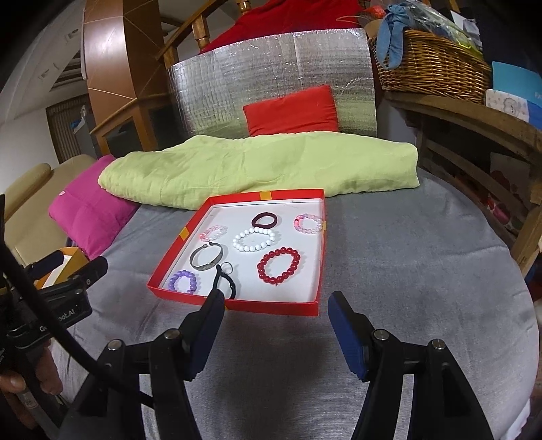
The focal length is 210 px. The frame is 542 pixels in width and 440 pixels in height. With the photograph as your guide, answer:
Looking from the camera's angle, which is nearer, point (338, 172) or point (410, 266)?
point (410, 266)

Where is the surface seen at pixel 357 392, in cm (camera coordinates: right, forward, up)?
(8.1, 15.1, -15.0)

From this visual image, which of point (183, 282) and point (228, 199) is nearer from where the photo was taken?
point (183, 282)

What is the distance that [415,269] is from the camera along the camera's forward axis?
0.825ft

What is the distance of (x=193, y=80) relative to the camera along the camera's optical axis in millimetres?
762

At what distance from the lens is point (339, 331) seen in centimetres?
9.3

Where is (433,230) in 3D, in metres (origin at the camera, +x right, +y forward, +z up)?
(0.291, 0.300, 0.015)

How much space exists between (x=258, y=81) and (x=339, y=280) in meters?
0.948

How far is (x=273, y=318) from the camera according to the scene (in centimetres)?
24.0

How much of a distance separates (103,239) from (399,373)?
68.4 cm

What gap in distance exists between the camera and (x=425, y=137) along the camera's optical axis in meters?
0.736

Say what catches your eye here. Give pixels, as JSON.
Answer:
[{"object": "black cord", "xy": [226, 276]}, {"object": "silver bangle", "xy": [207, 256]}]

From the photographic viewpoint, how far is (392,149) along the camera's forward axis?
0.389 m

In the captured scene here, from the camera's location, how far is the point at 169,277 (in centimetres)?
32.7

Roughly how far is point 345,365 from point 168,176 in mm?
540

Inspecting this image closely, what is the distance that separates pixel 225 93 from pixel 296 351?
42.04 inches

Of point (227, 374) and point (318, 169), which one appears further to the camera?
point (318, 169)

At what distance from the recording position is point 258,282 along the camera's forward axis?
285mm
